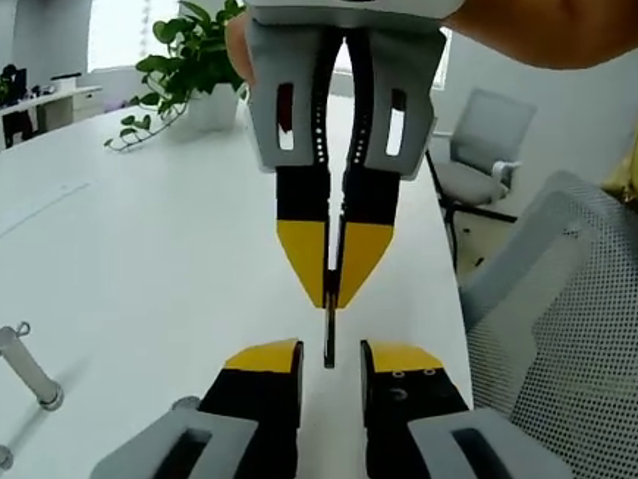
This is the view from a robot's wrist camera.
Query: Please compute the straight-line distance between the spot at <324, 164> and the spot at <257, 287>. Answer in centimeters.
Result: My estimate is 18.0cm.
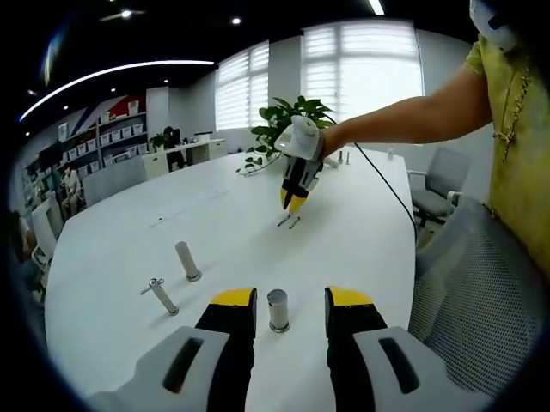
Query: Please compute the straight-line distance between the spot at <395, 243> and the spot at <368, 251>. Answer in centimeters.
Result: My estimate is 7.5cm.
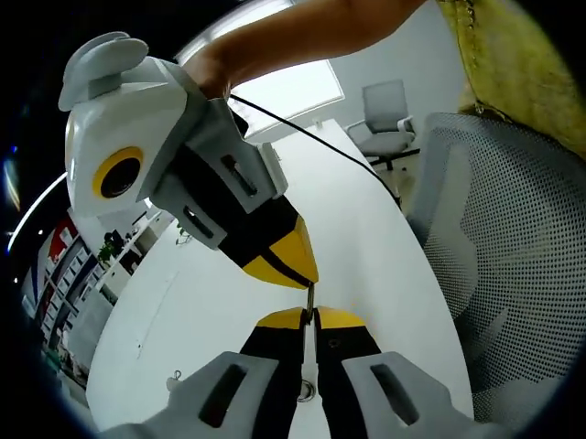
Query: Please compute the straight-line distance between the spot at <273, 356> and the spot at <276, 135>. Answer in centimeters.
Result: My estimate is 239.9cm.
